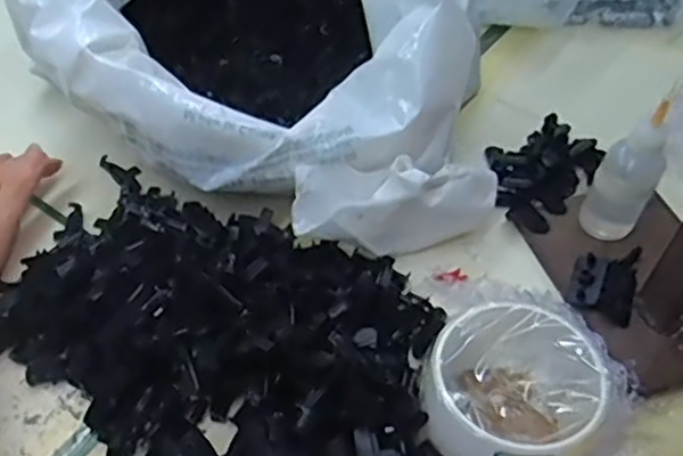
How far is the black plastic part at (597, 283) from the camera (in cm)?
44.5
